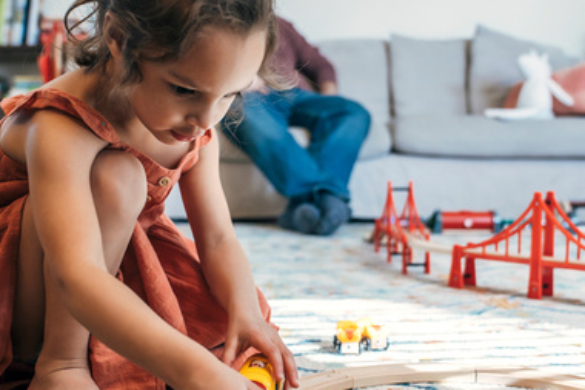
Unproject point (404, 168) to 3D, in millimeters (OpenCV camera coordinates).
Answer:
(425, -99, 2676)

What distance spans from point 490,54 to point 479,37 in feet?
0.33

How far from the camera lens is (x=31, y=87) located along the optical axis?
117 inches

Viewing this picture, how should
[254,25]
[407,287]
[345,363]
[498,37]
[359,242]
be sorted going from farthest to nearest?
[498,37]
[359,242]
[407,287]
[345,363]
[254,25]

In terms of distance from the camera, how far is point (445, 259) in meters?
1.87

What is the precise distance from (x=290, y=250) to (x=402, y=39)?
5.31 feet

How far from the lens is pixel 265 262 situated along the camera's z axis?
175 cm

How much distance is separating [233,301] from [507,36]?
284cm

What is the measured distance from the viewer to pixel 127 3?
26.0 inches

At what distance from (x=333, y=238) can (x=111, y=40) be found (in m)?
1.63

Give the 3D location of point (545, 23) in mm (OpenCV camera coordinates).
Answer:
(1277, -861, 3556)

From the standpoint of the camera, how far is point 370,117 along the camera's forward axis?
8.52ft

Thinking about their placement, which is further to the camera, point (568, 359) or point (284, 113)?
point (284, 113)

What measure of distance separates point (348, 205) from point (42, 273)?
1805 mm

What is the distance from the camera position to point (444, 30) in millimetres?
3495

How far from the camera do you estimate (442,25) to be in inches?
137

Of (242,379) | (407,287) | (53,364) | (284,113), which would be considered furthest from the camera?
(284,113)

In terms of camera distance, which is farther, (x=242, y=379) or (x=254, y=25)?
(x=254, y=25)

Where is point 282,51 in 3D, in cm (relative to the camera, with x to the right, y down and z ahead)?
(-4, -54, 267)

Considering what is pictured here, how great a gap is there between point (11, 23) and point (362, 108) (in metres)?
1.58

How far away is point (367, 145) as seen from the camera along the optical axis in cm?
263

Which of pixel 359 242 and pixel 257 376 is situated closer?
pixel 257 376

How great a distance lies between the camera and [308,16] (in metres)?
3.39
